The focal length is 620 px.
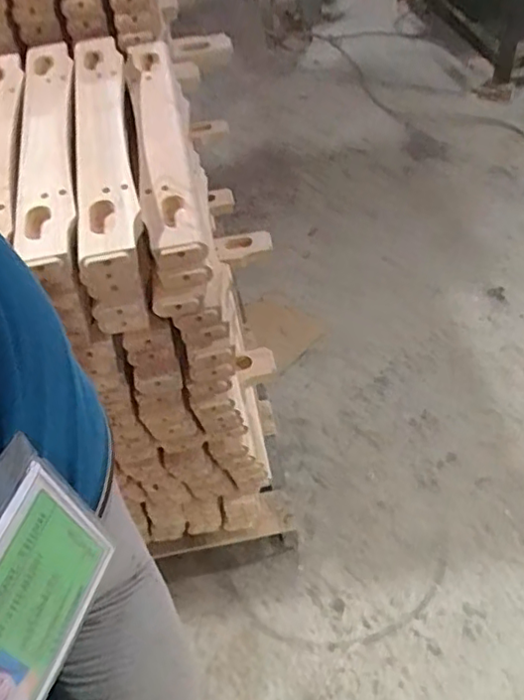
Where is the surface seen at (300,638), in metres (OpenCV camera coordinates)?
(0.077, 0.578, 1.240)

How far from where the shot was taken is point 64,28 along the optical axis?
110.9 cm

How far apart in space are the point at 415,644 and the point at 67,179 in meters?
1.050

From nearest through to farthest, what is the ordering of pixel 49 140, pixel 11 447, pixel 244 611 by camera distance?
pixel 11 447 < pixel 49 140 < pixel 244 611

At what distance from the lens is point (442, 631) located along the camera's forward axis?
3.997 feet

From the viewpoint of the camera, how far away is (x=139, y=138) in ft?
2.979

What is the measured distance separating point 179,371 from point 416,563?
2.457 feet

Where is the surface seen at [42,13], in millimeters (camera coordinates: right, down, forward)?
(-382, -585, 1089)

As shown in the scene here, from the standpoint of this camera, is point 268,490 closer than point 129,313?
No

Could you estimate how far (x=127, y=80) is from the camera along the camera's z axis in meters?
1.016

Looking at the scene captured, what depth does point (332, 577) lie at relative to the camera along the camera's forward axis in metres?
1.304

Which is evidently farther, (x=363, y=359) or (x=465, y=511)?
(x=363, y=359)

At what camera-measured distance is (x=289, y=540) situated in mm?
1351

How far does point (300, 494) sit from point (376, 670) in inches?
15.57

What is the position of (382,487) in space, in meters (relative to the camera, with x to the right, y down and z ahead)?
(0.276, 0.313, 1.416)

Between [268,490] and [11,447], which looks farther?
[268,490]

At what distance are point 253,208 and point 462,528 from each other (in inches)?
52.29

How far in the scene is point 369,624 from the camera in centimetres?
124.0

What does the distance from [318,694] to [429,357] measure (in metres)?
0.880

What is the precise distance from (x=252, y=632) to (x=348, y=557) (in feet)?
0.823

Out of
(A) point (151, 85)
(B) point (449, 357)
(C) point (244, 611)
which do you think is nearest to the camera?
(A) point (151, 85)

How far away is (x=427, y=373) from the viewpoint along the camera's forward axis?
1637 millimetres

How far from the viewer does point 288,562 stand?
1335mm
